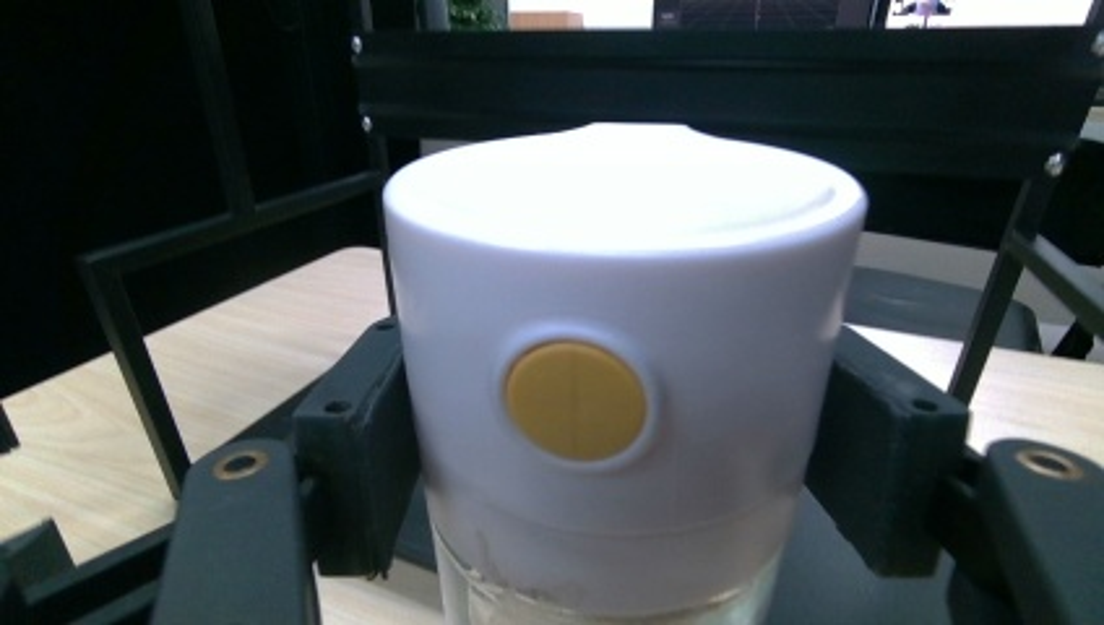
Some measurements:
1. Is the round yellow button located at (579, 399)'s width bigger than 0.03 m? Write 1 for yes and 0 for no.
0
